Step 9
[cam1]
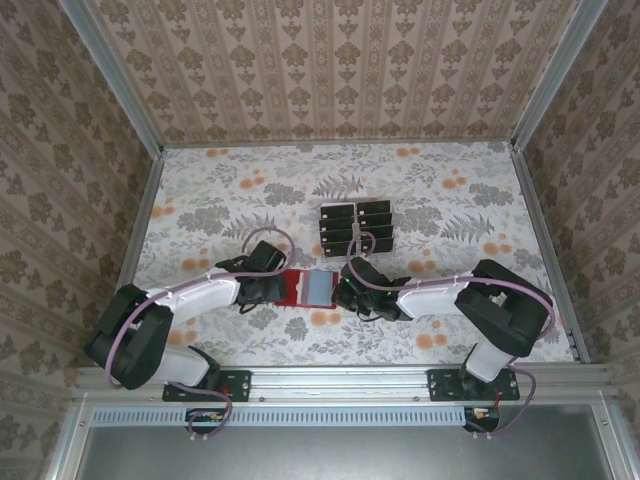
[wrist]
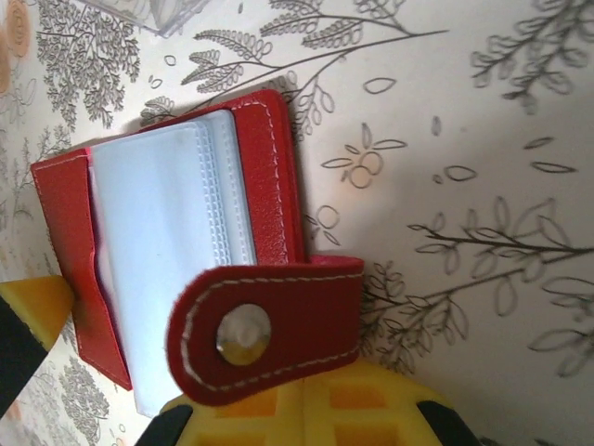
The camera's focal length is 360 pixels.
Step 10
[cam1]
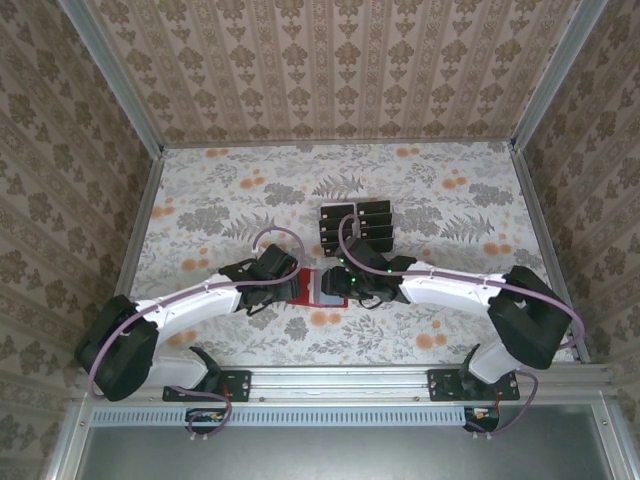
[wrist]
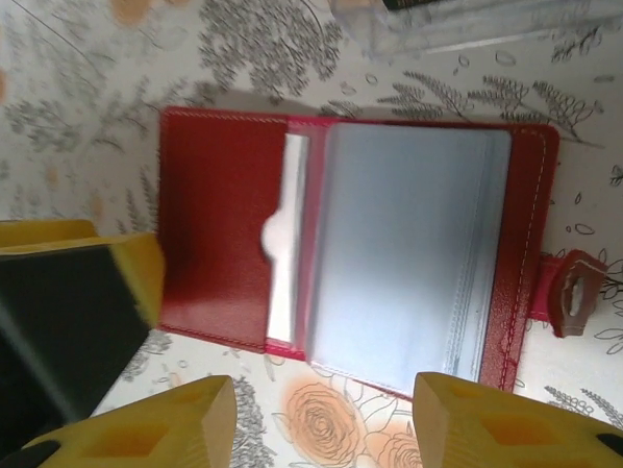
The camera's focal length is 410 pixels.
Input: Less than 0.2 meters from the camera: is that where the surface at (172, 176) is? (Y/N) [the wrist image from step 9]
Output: Y
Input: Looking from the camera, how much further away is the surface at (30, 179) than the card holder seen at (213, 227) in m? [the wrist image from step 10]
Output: roughly 0.121 meters
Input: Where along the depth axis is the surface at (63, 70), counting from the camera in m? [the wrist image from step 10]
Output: roughly 0.273 meters
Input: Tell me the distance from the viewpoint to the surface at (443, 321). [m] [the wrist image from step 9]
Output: roughly 0.073 meters
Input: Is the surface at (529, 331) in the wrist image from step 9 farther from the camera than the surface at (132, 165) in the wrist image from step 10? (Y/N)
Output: N
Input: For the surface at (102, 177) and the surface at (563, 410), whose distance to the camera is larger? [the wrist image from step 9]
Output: the surface at (102, 177)
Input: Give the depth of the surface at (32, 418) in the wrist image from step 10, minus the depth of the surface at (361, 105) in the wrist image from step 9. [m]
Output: 0.052 meters
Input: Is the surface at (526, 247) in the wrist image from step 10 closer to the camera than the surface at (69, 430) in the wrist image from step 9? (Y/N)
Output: Y
